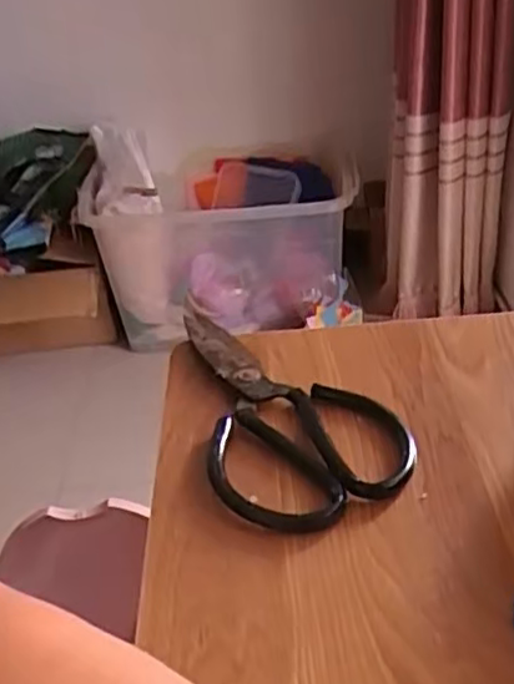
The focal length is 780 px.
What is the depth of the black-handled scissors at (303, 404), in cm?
44.1
